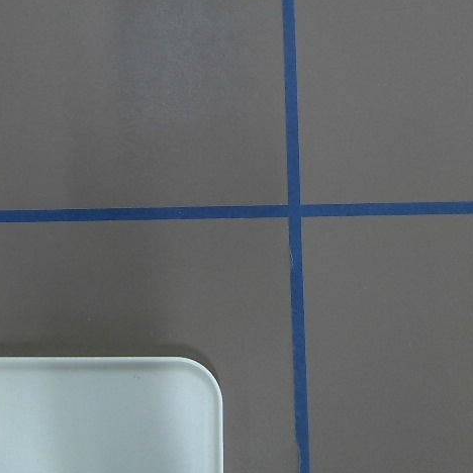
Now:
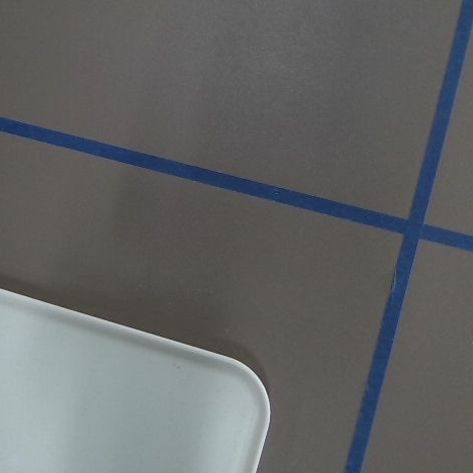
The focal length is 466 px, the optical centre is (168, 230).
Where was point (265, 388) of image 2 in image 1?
[211, 373]
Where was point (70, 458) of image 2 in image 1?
out of view
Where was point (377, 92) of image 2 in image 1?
[235, 110]
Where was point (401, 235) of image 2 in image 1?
[286, 219]
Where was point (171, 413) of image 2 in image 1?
[143, 418]
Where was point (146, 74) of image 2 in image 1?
[46, 144]
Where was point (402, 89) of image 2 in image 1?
[254, 103]
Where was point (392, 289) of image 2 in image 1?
[291, 263]
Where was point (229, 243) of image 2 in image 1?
[153, 263]
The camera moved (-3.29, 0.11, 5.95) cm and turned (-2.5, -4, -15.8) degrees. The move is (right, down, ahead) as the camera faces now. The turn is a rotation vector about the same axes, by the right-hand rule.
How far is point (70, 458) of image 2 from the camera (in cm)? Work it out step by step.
In image 1: out of view, so can't triangulate
Depth ≈ 31.7 cm
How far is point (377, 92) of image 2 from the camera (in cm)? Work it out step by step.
In image 1: (235, 110)
Lens distortion: small
Without the rotation = (235, 110) rotated by (2.5, 4, 15.8) degrees = (303, 114)
Disparity in x = 303 - 377 = -74 px
Pixels from centre = 303 - 168 = 135 px
Depth = (focal length * move right - pixels from centre * move ahead) / disparity = (466 * (-3.29) - 135 * 5.95) / (-74) = (-1533.14 - 803.25) / (-74) = -2336.39 / (-74) = 31.6 cm
